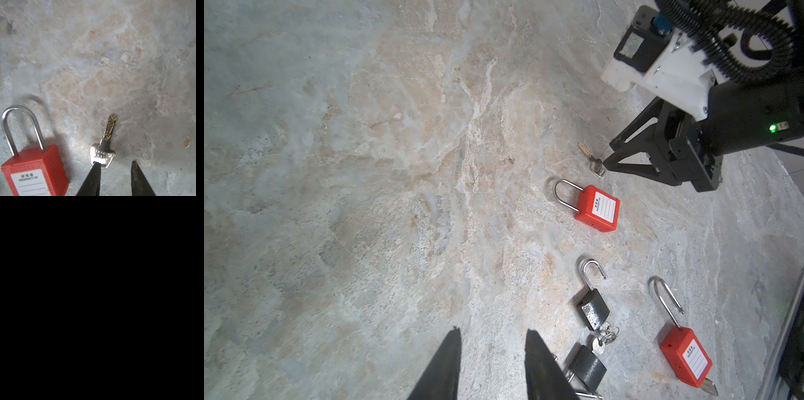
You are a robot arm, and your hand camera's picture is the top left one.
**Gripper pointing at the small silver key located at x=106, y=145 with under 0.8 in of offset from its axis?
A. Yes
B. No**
A

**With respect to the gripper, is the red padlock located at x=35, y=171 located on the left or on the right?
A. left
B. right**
A

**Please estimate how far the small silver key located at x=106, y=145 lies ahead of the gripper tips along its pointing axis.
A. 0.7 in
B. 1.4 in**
A

